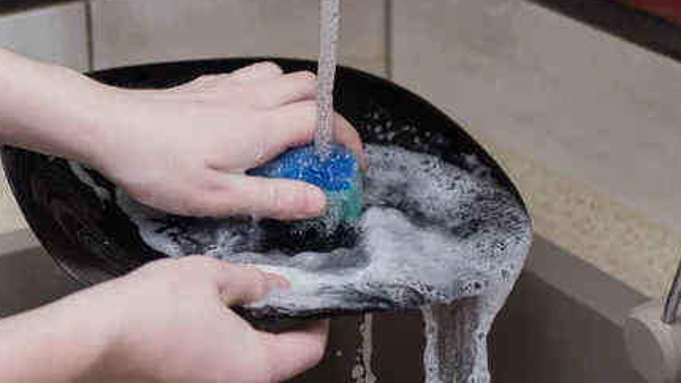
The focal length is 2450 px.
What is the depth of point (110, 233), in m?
1.321
